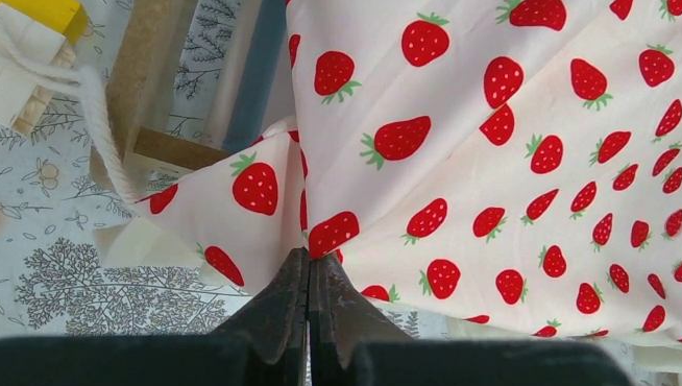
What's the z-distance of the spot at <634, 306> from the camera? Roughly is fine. 24 cm
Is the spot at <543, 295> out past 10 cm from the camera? yes
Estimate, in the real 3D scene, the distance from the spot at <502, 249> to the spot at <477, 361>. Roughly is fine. 18 cm
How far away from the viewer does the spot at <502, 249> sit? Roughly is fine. 20 cm
